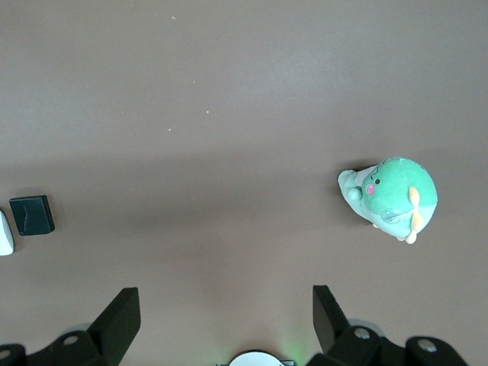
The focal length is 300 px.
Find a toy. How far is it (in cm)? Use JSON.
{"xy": [393, 194], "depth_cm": 42.0}
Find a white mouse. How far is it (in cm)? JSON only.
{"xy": [5, 234], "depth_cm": 62.4}
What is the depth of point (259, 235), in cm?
62.8
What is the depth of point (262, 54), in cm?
53.7
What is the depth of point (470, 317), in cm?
65.6
